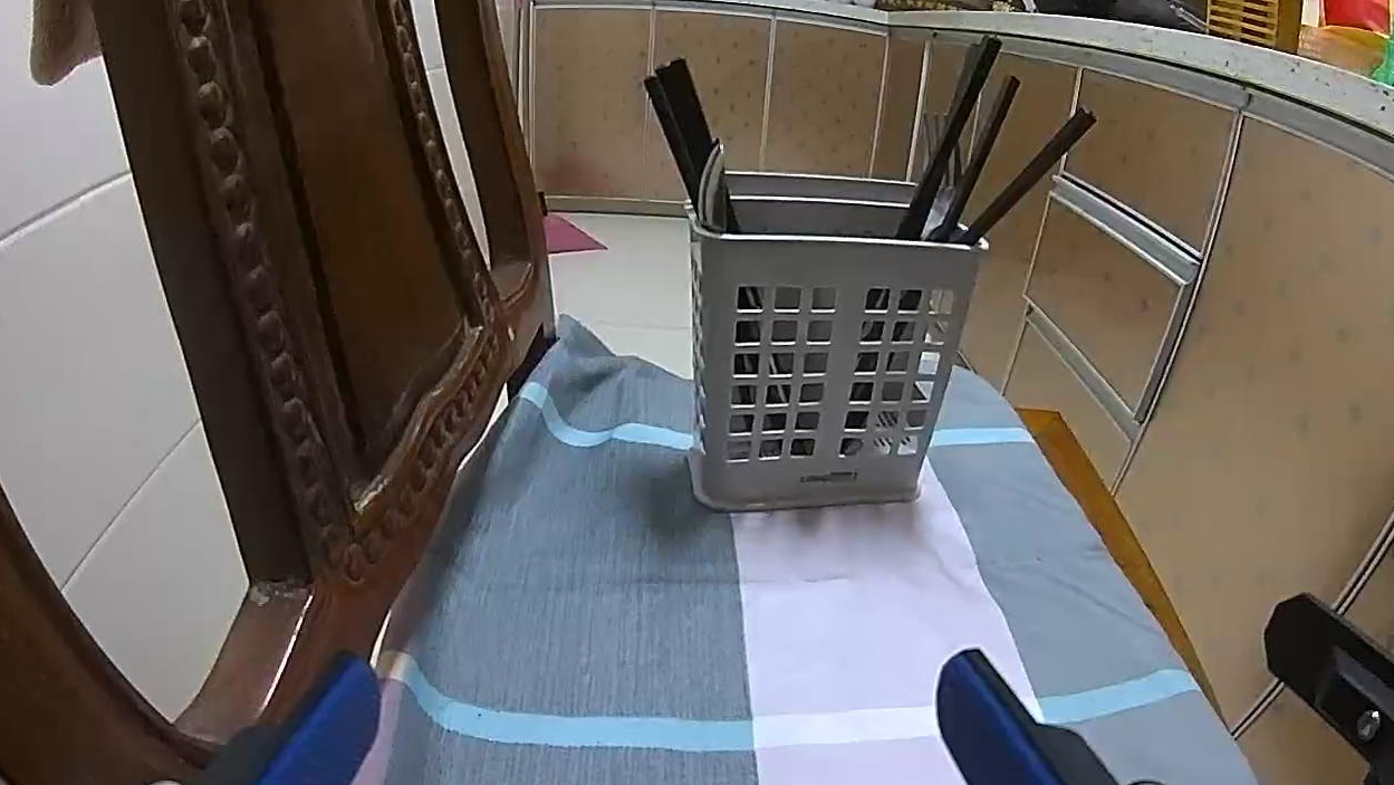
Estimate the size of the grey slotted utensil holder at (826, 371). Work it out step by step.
Real size ≈ 17.0 cm
Opposite edges: (835, 504), (838, 200)
Apparent size = √((838 - 835)² + (504 - 200)²) = 304 px
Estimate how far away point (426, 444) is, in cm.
27.0
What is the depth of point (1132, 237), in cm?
73.8
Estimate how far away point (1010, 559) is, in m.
0.338
